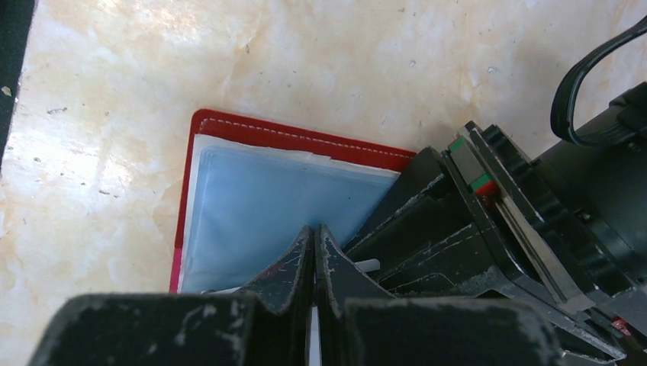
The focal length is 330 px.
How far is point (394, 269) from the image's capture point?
0.408 feet

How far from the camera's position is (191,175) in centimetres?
12.7

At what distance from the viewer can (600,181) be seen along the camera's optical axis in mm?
105

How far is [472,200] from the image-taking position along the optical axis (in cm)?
11.1

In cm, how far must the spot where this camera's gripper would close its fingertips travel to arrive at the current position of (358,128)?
5.0

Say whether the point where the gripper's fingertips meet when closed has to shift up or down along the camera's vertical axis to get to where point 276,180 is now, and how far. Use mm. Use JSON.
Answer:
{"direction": "up", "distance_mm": 23}

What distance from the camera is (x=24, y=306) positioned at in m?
0.13

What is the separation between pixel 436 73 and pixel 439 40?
0.01m

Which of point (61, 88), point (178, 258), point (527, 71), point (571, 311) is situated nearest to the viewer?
point (571, 311)

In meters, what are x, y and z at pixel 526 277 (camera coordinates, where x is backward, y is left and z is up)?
(-0.089, -0.055, -0.025)

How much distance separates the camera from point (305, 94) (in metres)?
0.14

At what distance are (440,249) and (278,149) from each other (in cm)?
7.2

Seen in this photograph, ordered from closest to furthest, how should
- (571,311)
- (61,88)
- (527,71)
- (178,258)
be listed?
(571,311) < (61,88) < (178,258) < (527,71)

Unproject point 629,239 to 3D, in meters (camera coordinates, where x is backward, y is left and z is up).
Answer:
(-0.100, -0.094, -0.017)

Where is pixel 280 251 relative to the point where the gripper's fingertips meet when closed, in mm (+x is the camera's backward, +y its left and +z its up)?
(-2, 16, -10)

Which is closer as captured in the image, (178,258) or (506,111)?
(178,258)

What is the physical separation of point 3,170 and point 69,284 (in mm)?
49

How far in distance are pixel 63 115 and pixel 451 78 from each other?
160 millimetres

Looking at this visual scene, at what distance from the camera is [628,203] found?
100 millimetres

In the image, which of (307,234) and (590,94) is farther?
(590,94)

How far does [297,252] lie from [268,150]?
0.153 feet

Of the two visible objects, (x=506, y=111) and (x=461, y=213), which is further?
(x=506, y=111)

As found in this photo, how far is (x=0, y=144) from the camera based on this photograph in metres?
0.11

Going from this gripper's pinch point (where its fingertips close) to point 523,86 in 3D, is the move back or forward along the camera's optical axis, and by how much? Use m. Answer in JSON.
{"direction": "forward", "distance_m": 0.025}

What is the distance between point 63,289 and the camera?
5.10 inches

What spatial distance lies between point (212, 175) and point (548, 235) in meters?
0.11

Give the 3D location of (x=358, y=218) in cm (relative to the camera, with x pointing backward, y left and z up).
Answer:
(-15.5, -1.6, -1.6)
